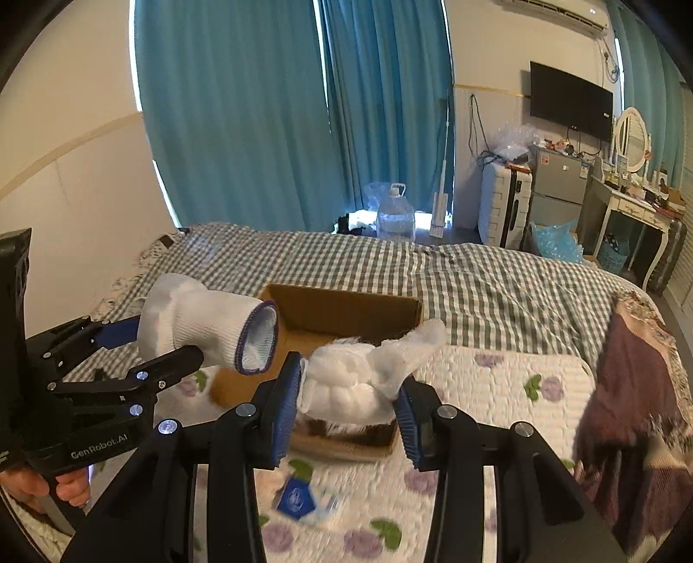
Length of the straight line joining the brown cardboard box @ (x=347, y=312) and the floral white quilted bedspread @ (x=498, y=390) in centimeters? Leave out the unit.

24

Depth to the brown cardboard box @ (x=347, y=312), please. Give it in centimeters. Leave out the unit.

37

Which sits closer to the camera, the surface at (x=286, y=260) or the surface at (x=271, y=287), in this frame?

surface at (x=271, y=287)

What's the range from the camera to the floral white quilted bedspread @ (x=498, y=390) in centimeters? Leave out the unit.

31

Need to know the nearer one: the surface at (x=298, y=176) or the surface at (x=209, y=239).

surface at (x=209, y=239)

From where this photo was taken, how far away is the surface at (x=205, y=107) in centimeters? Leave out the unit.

80

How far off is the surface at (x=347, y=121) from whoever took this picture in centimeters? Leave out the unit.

178

